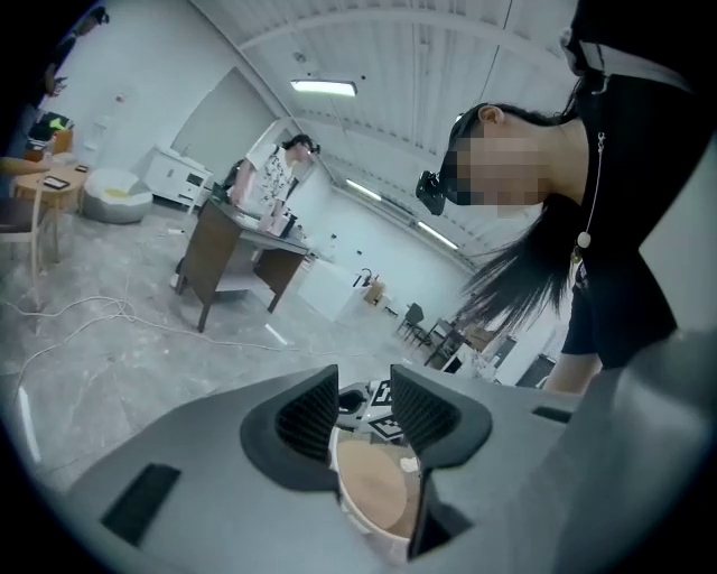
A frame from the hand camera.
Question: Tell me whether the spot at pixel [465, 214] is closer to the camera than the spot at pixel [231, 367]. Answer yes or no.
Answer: no

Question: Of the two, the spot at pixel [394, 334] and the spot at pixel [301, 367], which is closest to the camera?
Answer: spot at pixel [301, 367]

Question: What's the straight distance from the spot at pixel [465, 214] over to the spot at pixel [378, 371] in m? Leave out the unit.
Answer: 3.31

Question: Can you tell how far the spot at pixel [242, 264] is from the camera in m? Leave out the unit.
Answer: 1.36

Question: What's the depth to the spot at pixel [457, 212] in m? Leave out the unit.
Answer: 3.08

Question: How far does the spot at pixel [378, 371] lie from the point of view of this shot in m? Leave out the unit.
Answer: 1.76

